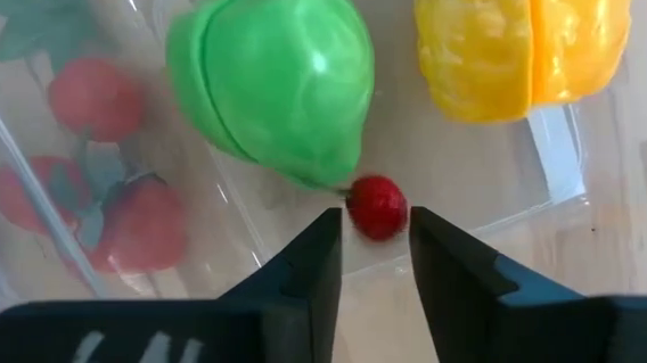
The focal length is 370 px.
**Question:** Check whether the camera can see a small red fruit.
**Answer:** Yep.

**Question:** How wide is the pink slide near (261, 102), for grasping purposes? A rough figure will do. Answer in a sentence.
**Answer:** I don't see a pink slide.

